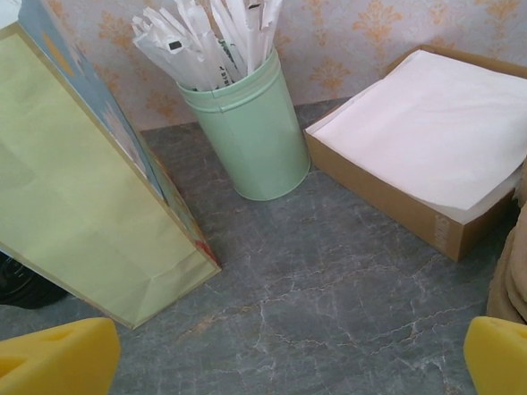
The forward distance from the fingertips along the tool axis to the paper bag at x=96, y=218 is 0.165 meters.
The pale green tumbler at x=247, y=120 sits 0.274 meters from the gripper's fingertips.
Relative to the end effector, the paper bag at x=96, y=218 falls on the left.
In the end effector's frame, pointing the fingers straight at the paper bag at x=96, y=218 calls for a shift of 0.149 meters left and 0.056 meters down.
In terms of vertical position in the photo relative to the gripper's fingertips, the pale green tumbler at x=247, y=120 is further up.
